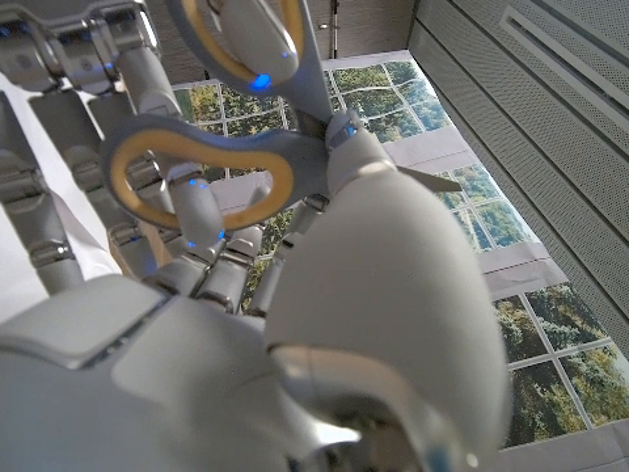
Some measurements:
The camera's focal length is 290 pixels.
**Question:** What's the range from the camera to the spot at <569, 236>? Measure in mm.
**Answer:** about 1353 mm

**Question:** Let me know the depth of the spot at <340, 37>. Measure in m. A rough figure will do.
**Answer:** about 2.03 m

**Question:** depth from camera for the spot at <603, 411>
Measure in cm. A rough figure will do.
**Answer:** about 54 cm

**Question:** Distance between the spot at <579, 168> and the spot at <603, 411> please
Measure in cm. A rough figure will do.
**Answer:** about 108 cm

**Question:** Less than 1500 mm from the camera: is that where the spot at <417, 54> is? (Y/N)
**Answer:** N

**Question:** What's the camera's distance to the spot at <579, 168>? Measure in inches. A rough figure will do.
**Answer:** about 50 in

